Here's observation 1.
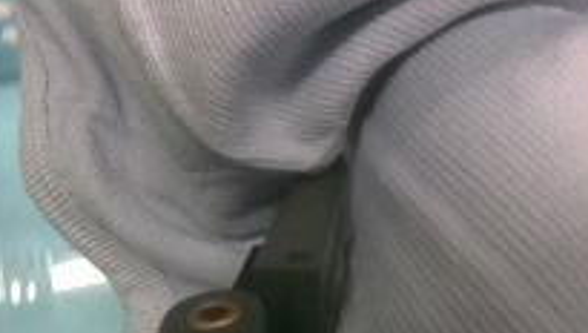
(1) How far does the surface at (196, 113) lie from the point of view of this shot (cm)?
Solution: 9.4cm
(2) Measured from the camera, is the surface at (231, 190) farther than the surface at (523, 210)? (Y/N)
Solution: Y
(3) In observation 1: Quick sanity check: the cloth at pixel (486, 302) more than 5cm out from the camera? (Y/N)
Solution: Y
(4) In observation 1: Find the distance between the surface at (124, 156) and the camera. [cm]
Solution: 10.9cm
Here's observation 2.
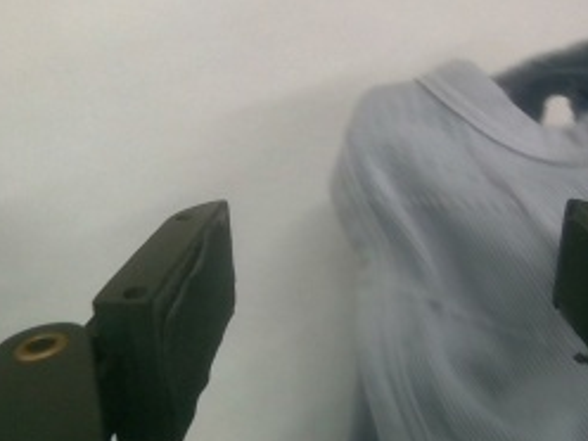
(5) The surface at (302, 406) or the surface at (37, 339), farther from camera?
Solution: the surface at (302, 406)
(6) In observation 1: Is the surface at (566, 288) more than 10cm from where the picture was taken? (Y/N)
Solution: N
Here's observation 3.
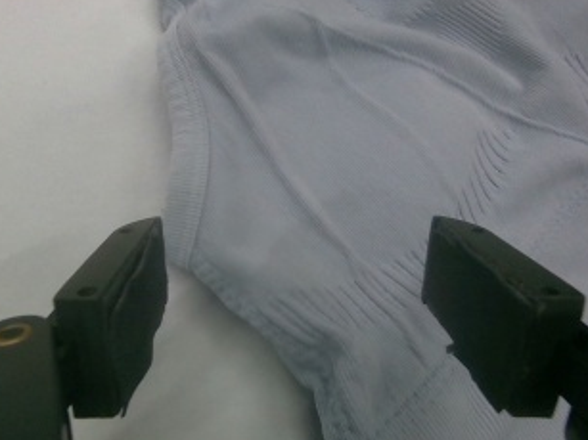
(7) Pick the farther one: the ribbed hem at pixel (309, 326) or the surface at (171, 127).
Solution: the surface at (171, 127)
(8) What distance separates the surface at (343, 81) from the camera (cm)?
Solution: 19.1cm
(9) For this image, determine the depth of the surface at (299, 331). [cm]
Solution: 12.0cm
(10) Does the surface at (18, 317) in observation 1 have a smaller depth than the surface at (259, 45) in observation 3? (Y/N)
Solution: N
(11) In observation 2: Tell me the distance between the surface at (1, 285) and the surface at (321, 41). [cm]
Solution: 17.2cm
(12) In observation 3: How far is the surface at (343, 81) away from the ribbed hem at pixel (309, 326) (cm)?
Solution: 11.8cm
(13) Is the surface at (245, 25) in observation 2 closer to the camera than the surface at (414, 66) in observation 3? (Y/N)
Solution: N
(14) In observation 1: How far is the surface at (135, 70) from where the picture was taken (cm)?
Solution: 9.7cm
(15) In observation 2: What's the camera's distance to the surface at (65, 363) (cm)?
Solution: 6.5cm
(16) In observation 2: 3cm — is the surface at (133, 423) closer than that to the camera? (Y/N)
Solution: N
